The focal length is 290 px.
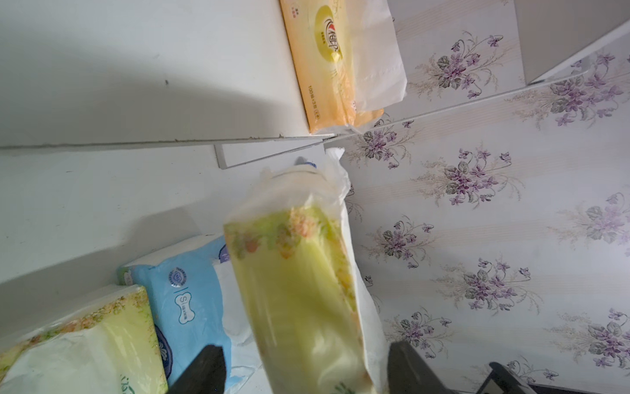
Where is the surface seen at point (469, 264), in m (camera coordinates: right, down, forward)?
(0.350, 0.143, 0.671)

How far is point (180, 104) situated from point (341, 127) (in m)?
0.140

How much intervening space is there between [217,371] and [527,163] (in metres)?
0.689

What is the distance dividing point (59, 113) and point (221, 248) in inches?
7.99

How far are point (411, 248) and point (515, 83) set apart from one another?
0.390 m

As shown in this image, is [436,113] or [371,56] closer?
[371,56]

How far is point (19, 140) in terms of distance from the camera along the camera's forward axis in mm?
81

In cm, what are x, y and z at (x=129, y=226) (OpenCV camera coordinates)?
(-16.9, 2.5, 26.3)

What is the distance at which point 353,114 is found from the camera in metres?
0.244

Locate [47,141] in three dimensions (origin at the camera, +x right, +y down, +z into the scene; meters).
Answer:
(-0.081, -0.016, 0.086)

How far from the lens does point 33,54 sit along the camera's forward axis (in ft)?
0.281

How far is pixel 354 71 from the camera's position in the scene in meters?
0.253

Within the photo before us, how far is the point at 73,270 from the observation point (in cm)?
22.2

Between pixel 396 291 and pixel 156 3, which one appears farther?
pixel 396 291

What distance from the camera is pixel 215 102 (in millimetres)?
153

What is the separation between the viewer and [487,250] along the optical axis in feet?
2.134

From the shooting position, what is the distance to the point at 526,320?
641mm

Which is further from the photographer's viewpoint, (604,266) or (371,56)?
(604,266)

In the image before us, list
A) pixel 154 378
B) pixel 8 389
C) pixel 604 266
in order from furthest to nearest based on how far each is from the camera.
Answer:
pixel 604 266 → pixel 154 378 → pixel 8 389

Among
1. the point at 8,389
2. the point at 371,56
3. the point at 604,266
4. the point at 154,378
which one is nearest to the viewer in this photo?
the point at 8,389

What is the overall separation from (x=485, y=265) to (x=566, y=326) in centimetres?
17.9

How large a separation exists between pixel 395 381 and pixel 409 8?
2.349 feet

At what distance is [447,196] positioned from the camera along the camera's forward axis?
2.186ft
